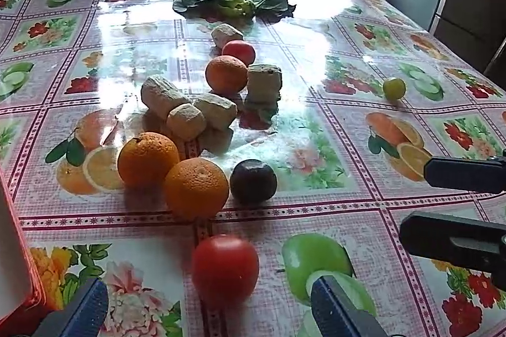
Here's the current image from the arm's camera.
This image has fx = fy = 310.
[request] With the dark round fruit at pixel (253, 181) as the fixed target, is the small red tomato at pixel (225, 269) moved down or up in the image?
[A] down
[B] up
[reply] B
[request] What vertical direction in the picture is the orange at pixel (197, 187) from the small red tomato at pixel (225, 269), up or down?
[A] up
[B] down
[reply] A
[request] In this gripper camera view, is the orange at pixel (197, 187) narrow enough to fit between fingers that open to 2 inches?
[A] No
[B] Yes
[reply] B
[request] Can you tell me if the small red tomato at pixel (225, 269) is narrow enough for a gripper that opens to 0.6 inches?
[A] No
[B] Yes
[reply] A
